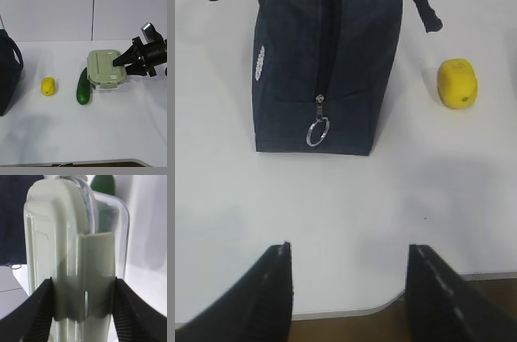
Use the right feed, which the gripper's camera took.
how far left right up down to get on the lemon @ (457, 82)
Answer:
Right 137 mm / up 8 mm
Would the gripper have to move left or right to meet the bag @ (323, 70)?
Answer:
Left
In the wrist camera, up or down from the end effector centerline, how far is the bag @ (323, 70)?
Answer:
Up 39 mm
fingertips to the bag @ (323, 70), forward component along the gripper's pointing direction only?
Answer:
229 mm
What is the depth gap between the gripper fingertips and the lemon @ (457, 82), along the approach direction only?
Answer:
378 mm
